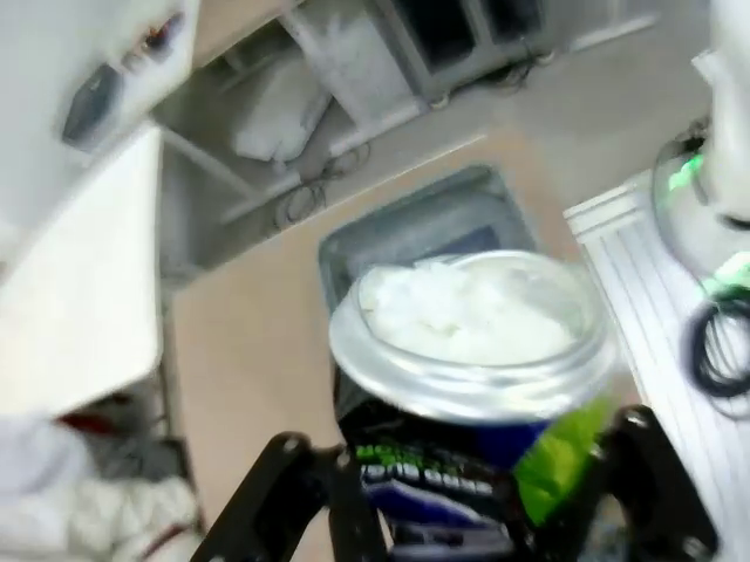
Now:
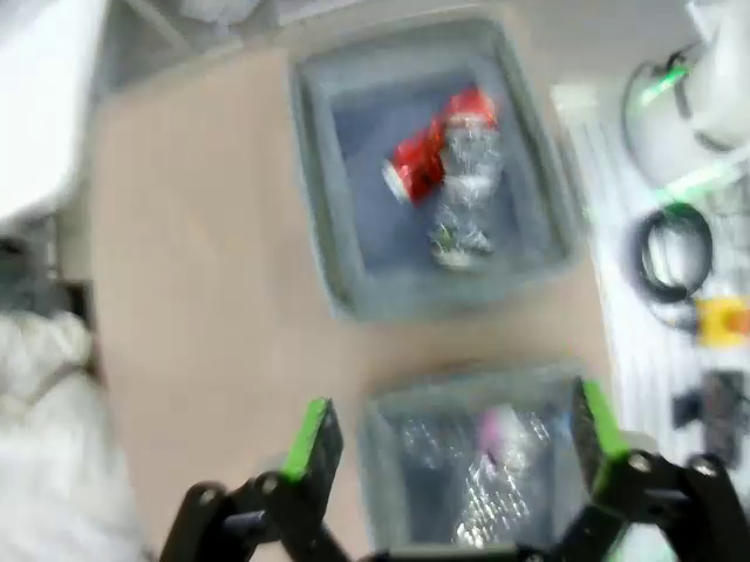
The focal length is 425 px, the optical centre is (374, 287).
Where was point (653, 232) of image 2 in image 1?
[709, 326]
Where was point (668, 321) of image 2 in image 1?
[738, 409]
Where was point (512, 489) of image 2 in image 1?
out of view
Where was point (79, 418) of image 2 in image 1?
out of view
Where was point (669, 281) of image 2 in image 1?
[737, 373]
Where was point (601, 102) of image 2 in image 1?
[632, 203]
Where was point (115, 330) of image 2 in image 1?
[212, 501]
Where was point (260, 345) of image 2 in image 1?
hidden
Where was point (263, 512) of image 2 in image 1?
on the gripper
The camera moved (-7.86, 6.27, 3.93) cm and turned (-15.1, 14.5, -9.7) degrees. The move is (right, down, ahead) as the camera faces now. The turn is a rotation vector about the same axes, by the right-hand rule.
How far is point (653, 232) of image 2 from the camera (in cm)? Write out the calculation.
Match in image 1: (709, 326)
Lens distortion: too large to triangulate
Depth by eye ~ 50.6 cm
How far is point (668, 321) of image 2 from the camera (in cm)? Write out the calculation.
Match in image 1: (738, 409)
Lens distortion: too large to triangulate
Depth by eye ~ 51.7 cm
